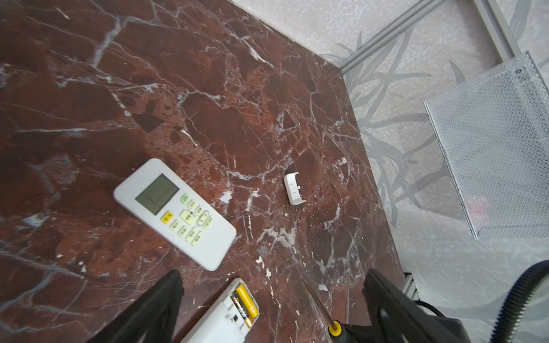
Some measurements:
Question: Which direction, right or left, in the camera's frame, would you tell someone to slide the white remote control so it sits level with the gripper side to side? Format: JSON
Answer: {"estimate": "right"}

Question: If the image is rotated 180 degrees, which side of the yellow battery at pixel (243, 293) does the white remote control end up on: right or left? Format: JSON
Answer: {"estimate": "right"}

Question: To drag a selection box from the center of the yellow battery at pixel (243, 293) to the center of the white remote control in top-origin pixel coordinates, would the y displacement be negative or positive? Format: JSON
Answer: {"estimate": "negative"}

